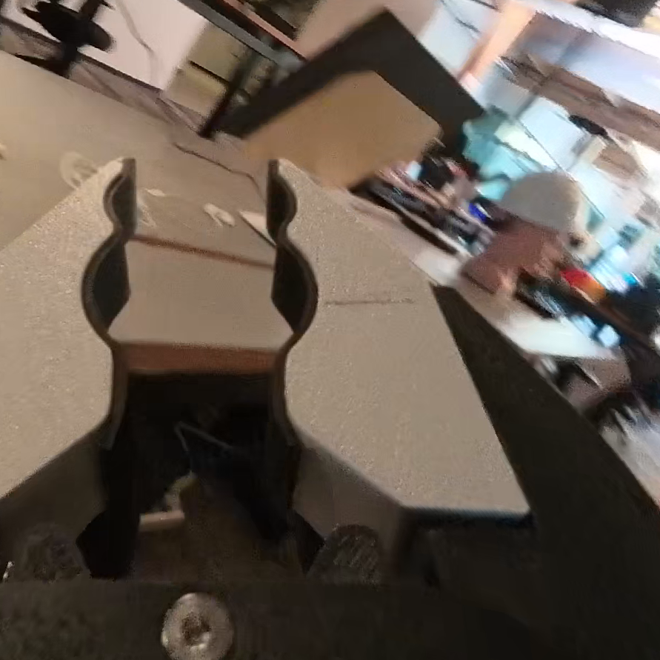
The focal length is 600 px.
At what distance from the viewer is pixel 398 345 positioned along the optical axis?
0.09 meters

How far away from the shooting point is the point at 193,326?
527 mm

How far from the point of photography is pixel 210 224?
2.569 feet

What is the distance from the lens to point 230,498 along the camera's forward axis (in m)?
1.47

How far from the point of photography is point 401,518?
7.1cm

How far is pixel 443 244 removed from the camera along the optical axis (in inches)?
83.89

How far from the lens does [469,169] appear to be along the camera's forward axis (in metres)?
5.04

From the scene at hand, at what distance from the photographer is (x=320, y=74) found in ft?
2.55

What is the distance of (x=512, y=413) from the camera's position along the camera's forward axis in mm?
83

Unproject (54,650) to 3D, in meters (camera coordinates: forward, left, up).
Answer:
(0.051, 0.023, -0.026)
